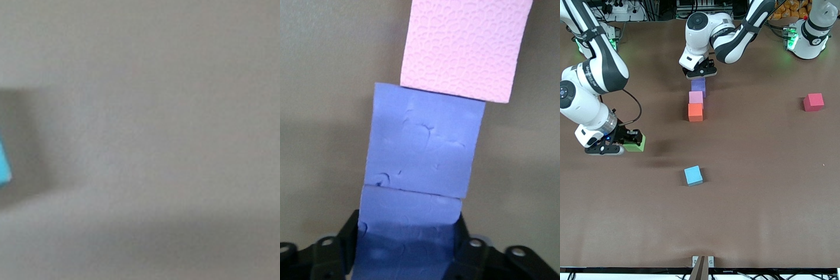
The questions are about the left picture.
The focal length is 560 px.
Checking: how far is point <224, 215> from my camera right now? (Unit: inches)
12.4 in
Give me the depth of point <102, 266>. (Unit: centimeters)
34.4 cm
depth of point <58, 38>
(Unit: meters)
0.362 m
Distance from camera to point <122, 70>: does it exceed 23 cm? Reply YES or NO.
YES
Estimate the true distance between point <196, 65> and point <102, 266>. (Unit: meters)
0.131 m
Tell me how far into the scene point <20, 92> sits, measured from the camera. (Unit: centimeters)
37.1 cm
